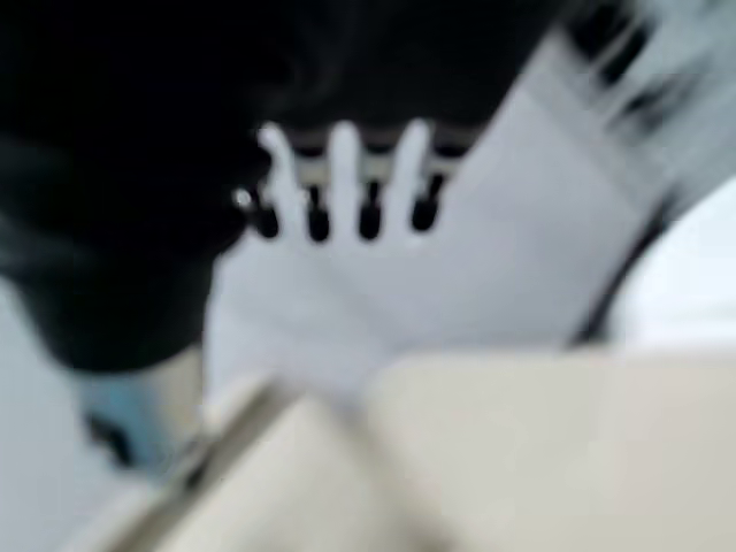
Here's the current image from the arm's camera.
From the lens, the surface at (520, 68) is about 76mm away.
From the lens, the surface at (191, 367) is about 117mm away.
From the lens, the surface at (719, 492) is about 171mm away.
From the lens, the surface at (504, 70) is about 76mm away.
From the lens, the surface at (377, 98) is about 77mm away.
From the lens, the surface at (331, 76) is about 67mm away.
